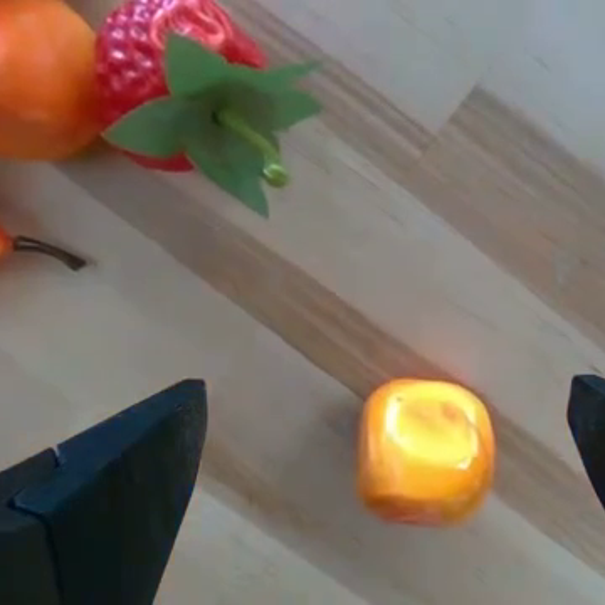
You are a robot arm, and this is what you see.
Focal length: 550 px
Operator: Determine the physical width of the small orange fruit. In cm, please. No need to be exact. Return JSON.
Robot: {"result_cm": 3}
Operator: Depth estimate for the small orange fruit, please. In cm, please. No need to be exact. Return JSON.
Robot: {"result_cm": 11}
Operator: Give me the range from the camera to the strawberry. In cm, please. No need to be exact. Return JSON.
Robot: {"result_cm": 8}
